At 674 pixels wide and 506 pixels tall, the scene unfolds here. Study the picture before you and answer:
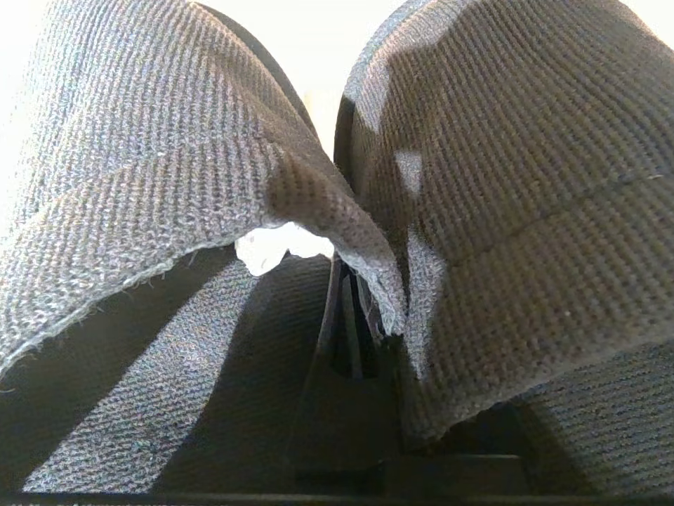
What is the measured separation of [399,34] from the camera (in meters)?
0.129

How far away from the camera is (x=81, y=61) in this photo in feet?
0.324

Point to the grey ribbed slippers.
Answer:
[526, 211]

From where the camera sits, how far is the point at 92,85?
93mm

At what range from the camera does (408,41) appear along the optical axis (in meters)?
0.125
